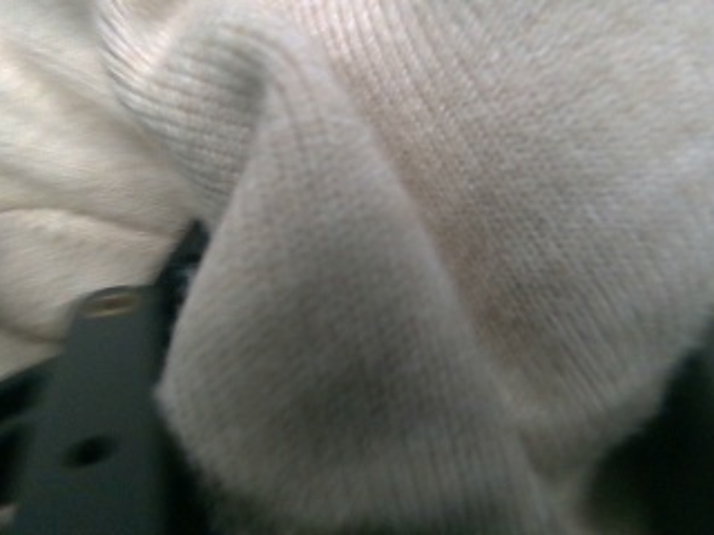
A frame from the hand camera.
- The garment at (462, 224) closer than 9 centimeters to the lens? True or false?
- true
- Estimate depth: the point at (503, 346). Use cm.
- 6.7 centimeters
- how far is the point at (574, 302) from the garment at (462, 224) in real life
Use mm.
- 18 millimeters
